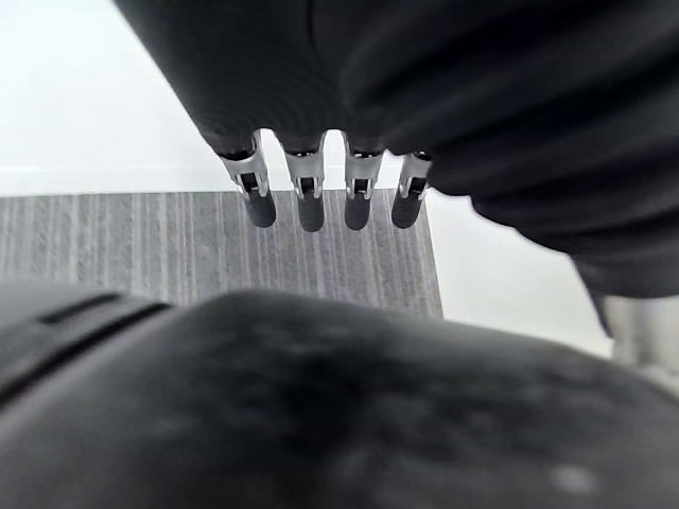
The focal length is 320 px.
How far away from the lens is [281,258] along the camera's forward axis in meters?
0.667

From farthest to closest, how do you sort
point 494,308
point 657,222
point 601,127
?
point 494,308, point 657,222, point 601,127

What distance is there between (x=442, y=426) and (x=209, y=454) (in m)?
0.053

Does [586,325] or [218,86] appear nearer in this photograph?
[218,86]

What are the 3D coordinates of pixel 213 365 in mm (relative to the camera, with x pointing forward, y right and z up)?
(74, -31, -24)

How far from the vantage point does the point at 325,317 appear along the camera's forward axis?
9.4cm

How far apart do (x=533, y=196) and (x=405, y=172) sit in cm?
5.9

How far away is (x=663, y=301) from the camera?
113 mm

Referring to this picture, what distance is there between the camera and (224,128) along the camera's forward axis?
86mm

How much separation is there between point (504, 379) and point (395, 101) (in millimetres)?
67

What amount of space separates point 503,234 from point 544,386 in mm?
459

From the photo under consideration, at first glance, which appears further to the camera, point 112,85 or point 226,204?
point 226,204

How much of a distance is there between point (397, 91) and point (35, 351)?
106mm

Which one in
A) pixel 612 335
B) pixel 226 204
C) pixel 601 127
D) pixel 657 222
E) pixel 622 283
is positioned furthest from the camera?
pixel 226 204

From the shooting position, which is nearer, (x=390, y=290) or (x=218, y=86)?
(x=218, y=86)

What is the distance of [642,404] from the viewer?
93mm

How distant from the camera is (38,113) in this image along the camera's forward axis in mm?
402

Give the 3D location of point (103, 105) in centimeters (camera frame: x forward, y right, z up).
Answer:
(40.2, -30.7, 19.5)

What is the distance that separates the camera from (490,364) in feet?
0.255

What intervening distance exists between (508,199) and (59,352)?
4.84 inches

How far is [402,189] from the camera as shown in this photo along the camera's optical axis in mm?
148

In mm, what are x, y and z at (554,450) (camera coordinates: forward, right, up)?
(65, 41, -38)

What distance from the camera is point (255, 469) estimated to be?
0.232ft
